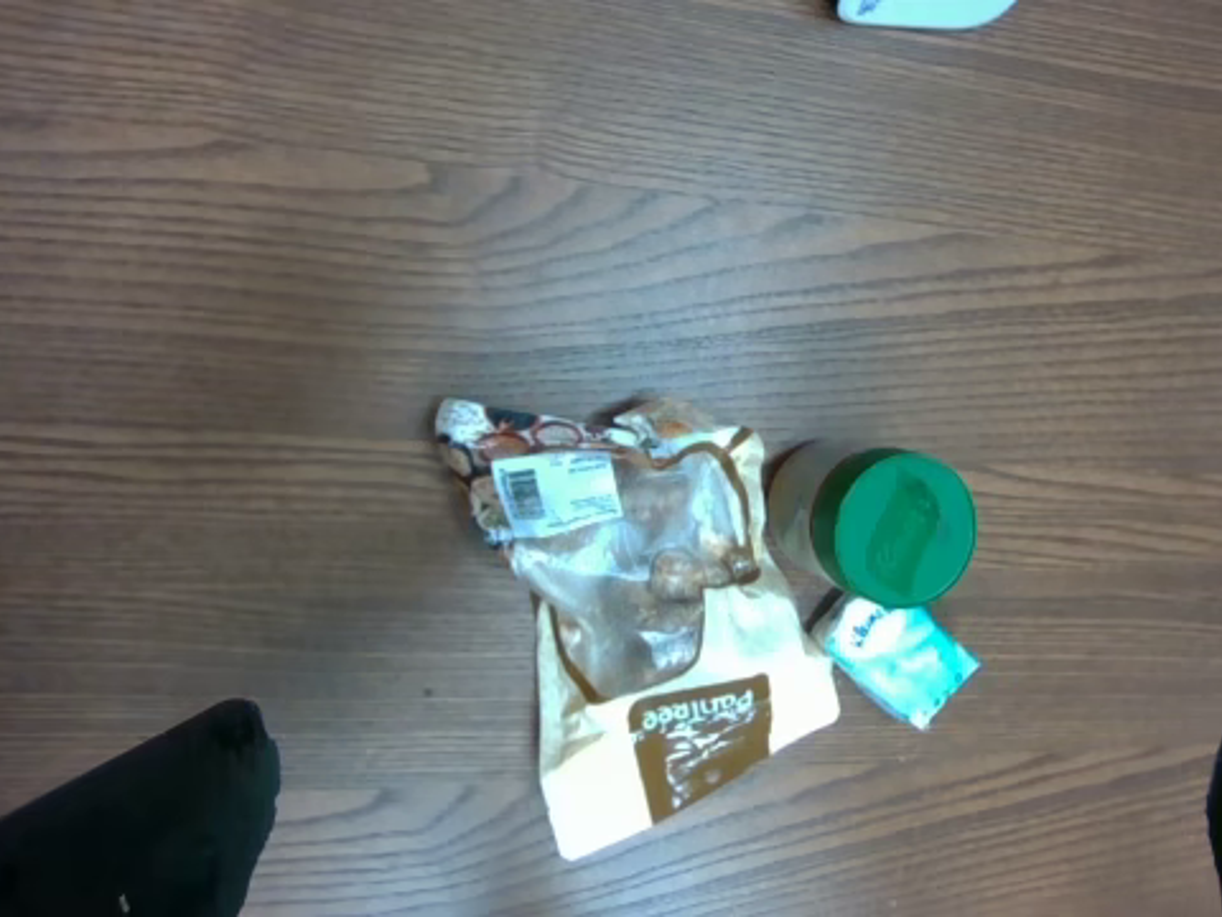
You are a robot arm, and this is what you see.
Question: What's the range from the camera to the jar lid?
Answer: roughly 341 millimeters

Question: For the jar lid, is its width over 40 millimeters? (Y/N)
Answer: Y

Question: I'd like to know the width of the white barcode label at (558,487).
Answer: roughly 33 millimeters

Question: Tell me how far it is between the white barcode label at (558,487) and the jar lid at (892,508).
Answer: roughly 138 millimeters

Question: From the image, estimate how long the white barcode label at (558,487) really is.
Answer: roughly 48 millimeters

